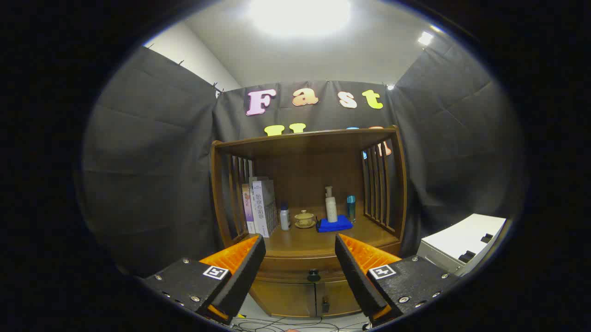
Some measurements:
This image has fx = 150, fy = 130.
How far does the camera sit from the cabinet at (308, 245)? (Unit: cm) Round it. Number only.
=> 44
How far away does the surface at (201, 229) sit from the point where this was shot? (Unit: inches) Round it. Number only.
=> 32
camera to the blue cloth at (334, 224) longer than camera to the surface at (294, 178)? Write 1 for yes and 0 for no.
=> 0
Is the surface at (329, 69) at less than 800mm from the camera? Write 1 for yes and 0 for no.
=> 0
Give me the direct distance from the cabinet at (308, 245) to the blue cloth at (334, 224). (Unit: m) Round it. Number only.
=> 0.18
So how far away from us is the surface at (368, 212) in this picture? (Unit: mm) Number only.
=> 645
